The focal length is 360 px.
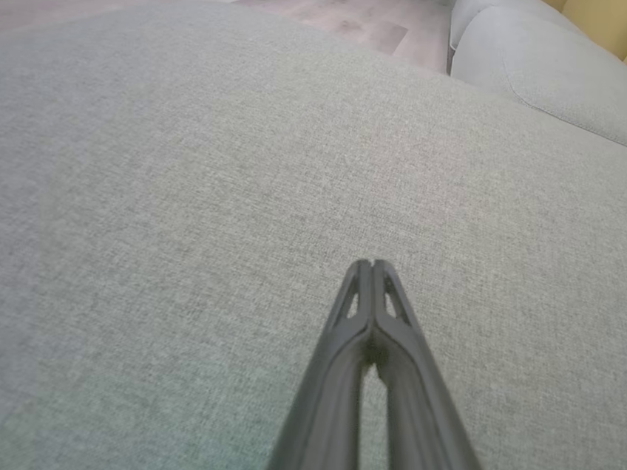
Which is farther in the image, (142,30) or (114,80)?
(142,30)

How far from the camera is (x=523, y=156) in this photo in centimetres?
25.5

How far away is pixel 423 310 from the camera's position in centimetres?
15.2

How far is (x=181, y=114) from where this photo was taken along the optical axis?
21.7cm

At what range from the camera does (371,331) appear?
77mm

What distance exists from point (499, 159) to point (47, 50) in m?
0.309

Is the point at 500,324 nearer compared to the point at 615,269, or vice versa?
the point at 500,324

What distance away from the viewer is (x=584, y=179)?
0.248 m

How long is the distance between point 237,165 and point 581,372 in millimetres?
189

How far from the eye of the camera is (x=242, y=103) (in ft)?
0.777

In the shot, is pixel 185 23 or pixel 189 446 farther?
pixel 185 23

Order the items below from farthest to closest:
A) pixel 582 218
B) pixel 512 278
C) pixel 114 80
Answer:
1. pixel 114 80
2. pixel 582 218
3. pixel 512 278

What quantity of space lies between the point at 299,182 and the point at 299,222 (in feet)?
0.089

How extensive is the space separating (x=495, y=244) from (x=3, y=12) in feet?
4.864

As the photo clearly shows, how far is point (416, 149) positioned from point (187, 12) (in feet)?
0.907

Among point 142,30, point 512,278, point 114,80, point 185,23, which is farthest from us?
point 185,23

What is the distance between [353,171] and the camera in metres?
0.205

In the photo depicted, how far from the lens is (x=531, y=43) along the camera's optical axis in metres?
0.787

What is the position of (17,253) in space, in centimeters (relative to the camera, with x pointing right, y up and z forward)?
(-10.9, -0.7, 14.8)

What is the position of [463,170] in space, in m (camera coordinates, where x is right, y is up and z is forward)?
(0.096, 0.042, 0.224)

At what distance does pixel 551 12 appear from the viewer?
5.051 feet

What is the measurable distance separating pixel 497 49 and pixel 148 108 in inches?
34.09

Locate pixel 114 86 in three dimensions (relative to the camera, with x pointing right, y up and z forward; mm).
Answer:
(-115, 86, 228)
